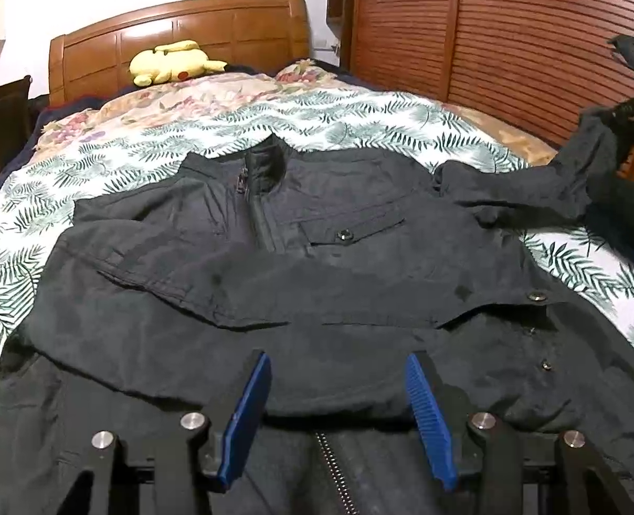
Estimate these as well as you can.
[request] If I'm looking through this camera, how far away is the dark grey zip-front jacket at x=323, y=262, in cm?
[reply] 29.9
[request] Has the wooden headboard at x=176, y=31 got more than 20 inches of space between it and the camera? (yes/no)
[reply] Yes.
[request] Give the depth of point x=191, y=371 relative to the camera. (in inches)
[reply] 7.6
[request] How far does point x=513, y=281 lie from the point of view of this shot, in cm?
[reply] 25.4
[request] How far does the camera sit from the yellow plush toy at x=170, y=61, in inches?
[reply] 46.7
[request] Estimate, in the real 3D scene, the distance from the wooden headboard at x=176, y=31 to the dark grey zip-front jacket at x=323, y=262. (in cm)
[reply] 169.5
